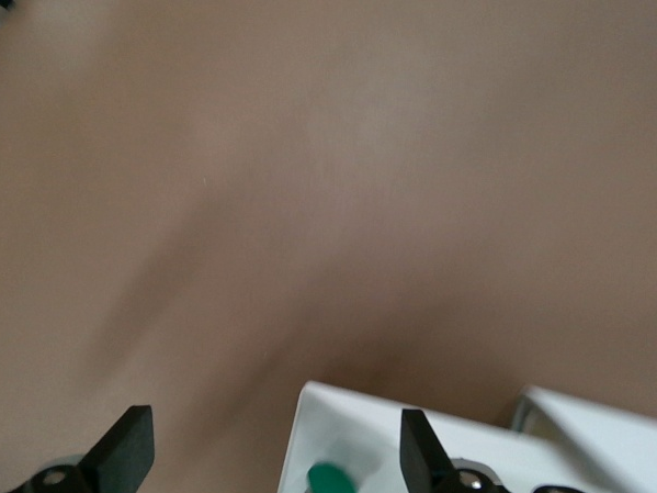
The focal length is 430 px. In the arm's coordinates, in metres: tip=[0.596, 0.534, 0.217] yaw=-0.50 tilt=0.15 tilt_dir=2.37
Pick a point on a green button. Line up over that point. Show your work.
Green button: pixel (331, 485)
Going straight down, the gripper lands at: (329, 312)
Gap right in the image ~ 0.009 m
Gap up in the image ~ -0.102 m
Image right, in the arm's axes = (cos(yaw), sin(yaw)) = (cos(-0.50), sin(-0.50)) = (0.878, -0.479)
Image up, in the arm's axes = (-sin(yaw), cos(yaw)) = (0.479, 0.878)
Move = gap right * image right + gap up * image up = 0.009 * (0.878, -0.479) + (-0.102) * (0.479, 0.878) = (-0.041, -0.094) m
New position = tip + move = (0.596, 0.534) + (-0.041, -0.094) = (0.555, 0.440) m
Distance to move = sqrt((-0.041)**2 + (-0.094)**2) = 0.103 m
Lined up already (within 0.02 m)? 0.103 >= 0.02, so no
